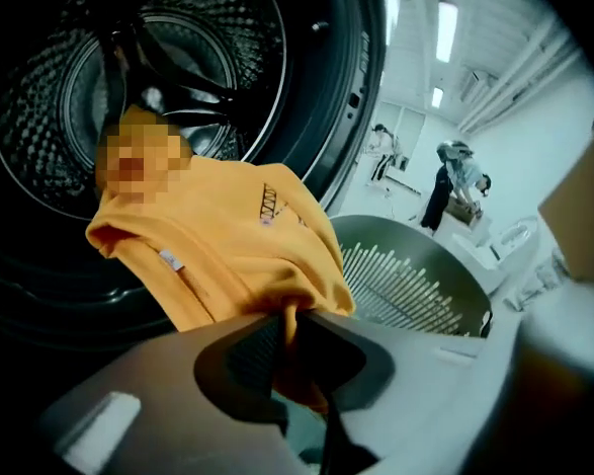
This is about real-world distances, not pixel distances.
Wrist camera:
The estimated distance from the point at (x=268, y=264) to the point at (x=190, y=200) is 86 millimetres.
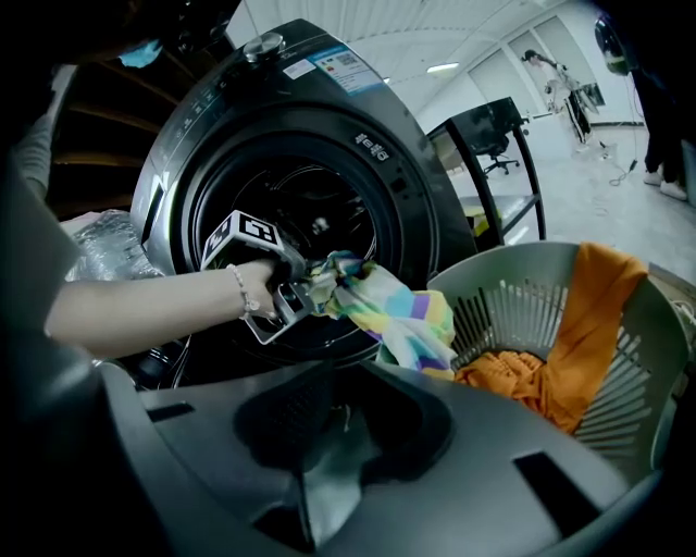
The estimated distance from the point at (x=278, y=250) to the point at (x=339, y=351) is 262 millimetres.
